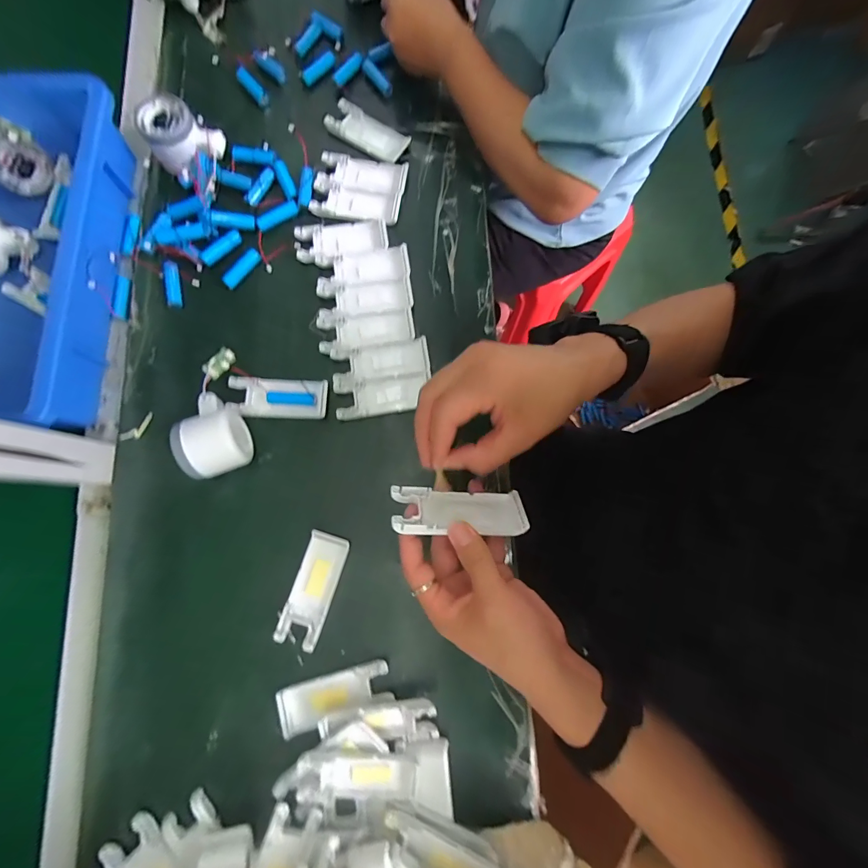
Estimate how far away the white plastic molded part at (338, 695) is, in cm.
36.3
